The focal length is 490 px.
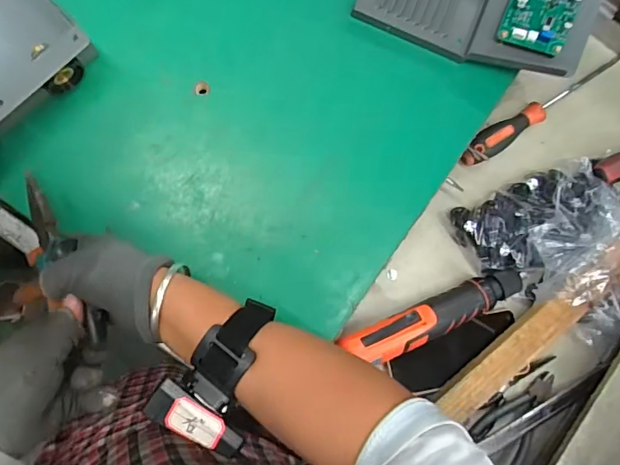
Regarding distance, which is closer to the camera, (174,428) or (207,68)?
(174,428)

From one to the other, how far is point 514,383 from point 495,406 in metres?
0.037

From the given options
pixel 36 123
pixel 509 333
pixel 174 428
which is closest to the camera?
pixel 174 428

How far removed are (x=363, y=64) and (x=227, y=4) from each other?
14.6 cm

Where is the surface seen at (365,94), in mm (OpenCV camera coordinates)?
(53, -134, 487)

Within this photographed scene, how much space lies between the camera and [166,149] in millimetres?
470

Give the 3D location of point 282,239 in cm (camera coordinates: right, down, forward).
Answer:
(-2.7, 0.7, 47.0)

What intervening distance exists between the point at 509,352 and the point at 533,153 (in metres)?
0.233

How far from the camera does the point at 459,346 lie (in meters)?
0.570

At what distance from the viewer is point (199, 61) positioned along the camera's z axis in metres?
0.485

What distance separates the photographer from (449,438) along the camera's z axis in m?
0.263

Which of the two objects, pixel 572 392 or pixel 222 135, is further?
pixel 572 392

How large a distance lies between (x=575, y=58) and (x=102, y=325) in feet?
1.532

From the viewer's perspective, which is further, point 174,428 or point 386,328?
point 386,328

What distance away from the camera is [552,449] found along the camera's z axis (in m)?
0.516

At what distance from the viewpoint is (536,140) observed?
0.592 meters

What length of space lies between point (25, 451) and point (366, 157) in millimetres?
366

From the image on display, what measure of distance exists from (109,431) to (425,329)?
0.343m

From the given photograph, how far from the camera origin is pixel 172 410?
1.057 ft

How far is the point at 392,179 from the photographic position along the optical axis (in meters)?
0.486

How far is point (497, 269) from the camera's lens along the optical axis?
1.843 feet

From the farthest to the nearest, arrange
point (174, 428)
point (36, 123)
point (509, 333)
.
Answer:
point (509, 333)
point (36, 123)
point (174, 428)

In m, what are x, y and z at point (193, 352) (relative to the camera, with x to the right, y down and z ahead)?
(-0.076, 0.078, 0.316)
